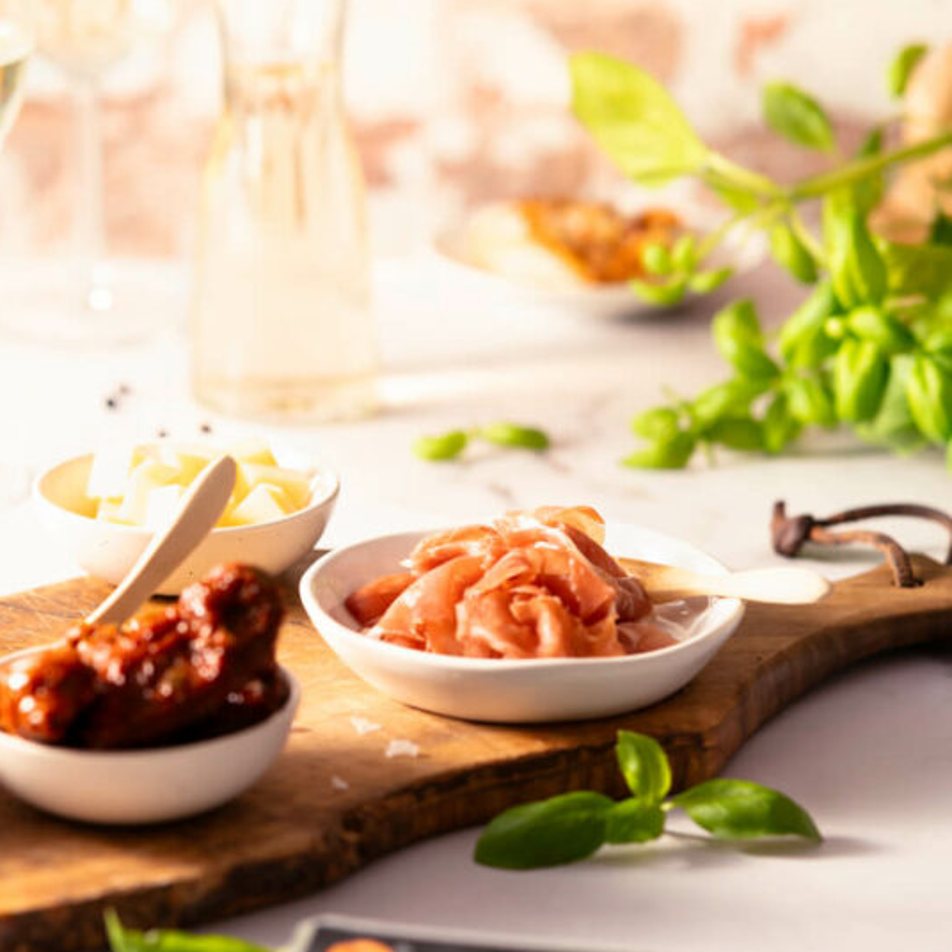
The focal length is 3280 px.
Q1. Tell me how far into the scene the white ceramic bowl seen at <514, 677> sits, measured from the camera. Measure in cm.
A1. 98.8 cm

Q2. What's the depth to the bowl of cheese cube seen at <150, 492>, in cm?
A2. 110.1 cm

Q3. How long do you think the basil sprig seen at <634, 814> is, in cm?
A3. 9.3 cm

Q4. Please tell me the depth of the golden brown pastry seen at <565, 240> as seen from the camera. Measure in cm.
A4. 157.9 cm

